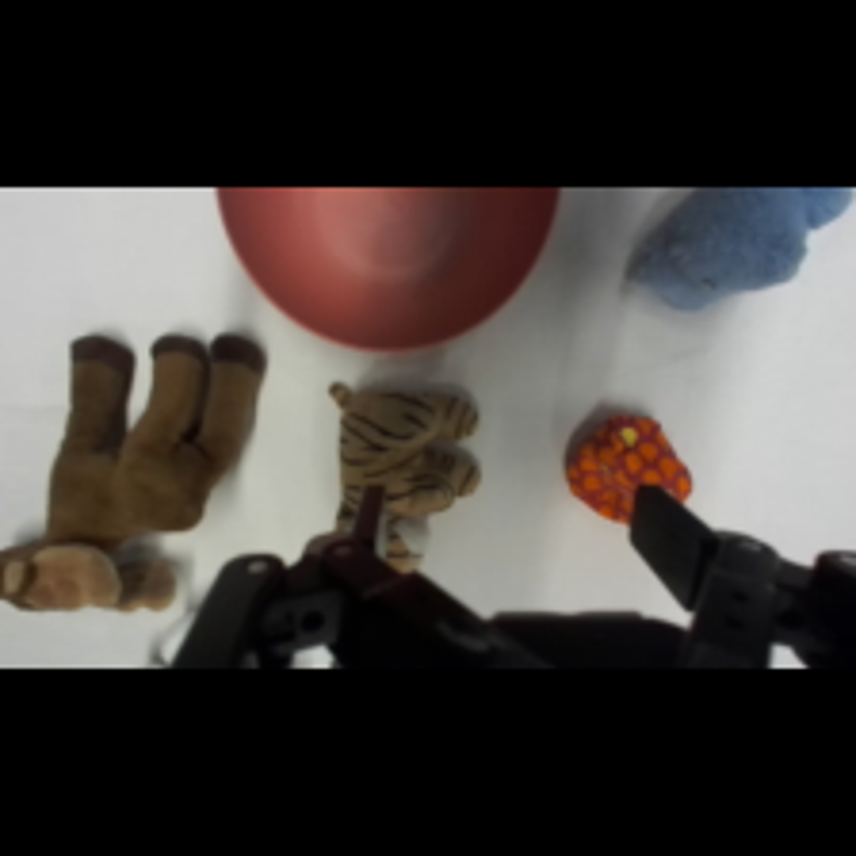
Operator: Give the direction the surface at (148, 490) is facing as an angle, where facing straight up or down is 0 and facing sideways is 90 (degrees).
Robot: 4 deg
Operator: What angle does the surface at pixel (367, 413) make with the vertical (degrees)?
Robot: 39 deg
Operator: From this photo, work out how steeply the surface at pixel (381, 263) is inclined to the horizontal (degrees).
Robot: 4 deg
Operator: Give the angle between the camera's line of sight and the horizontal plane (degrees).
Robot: 77 deg
